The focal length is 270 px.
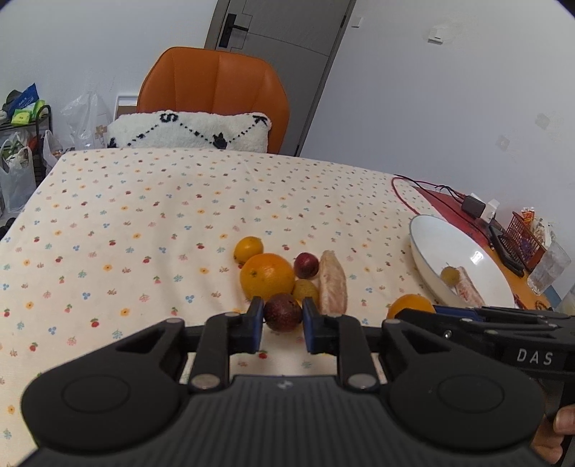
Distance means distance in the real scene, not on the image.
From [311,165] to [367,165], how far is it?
1025 mm

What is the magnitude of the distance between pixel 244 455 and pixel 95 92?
1715 millimetres

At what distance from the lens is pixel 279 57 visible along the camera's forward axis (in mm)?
1458

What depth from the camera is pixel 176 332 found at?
0.087m

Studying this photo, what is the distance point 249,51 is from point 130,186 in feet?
5.131

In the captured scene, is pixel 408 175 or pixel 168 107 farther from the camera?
pixel 408 175

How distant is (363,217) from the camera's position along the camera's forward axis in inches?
15.13

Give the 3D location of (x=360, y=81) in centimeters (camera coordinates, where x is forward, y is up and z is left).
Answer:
(136.6, 96.0, -45.9)

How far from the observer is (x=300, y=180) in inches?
16.42

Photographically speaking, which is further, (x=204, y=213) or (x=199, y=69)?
(x=199, y=69)

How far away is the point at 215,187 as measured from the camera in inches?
12.95

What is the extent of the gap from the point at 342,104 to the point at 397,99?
0.471 metres

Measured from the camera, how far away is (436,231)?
14.65 inches

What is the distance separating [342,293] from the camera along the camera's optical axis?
0.719 ft

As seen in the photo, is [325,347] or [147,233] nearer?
[325,347]

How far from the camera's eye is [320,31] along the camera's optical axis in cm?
138.9

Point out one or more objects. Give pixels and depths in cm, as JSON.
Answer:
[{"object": "floral-printed tabletop", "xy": [143, 215], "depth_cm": 25.0}]

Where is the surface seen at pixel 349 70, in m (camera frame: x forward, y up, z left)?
(1.428, 1.089, -0.420)
